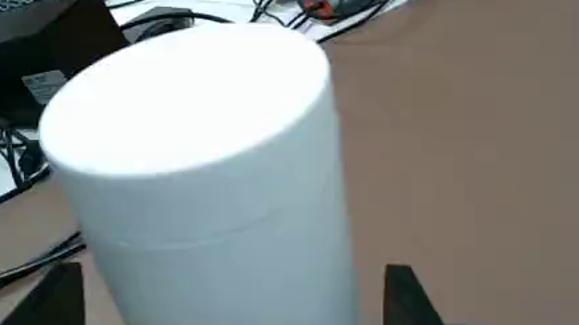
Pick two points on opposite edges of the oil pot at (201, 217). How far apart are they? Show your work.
Physical span ≈ 5.3 cm
Opposite edges: (86, 242), (346, 212)
Apparent span = √((346 − 86)² + (242 − 212)²) = 262 px
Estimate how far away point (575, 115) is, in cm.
36.5
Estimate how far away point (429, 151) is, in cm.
35.8
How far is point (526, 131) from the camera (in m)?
0.358
